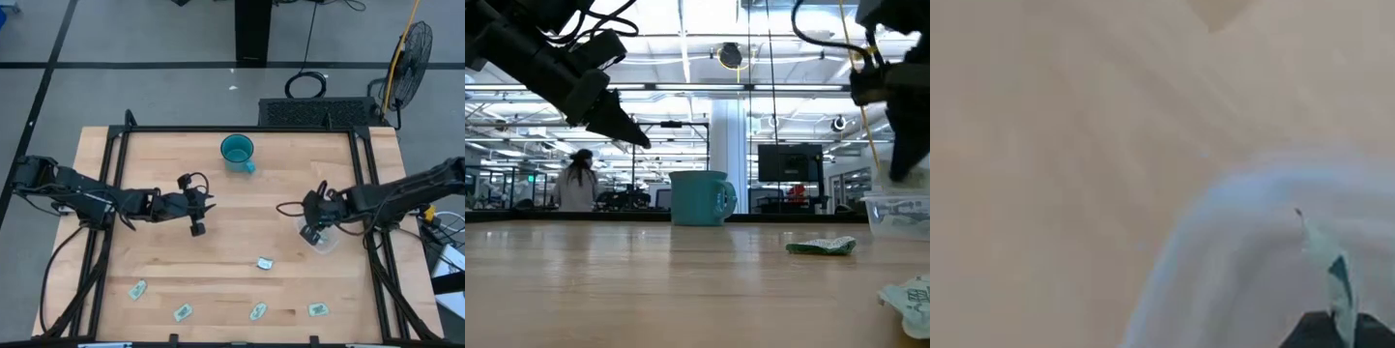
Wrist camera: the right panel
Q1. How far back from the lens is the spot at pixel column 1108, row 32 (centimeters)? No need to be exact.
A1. 19 centimeters.

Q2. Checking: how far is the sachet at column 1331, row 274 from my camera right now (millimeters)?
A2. 168 millimeters.

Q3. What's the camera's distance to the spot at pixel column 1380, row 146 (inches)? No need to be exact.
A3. 7 inches.

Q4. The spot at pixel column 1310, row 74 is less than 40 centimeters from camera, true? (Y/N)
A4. Y.

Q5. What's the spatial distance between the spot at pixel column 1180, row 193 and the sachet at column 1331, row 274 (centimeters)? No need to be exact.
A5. 5 centimeters.

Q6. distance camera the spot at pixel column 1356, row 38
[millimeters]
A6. 173 millimeters.

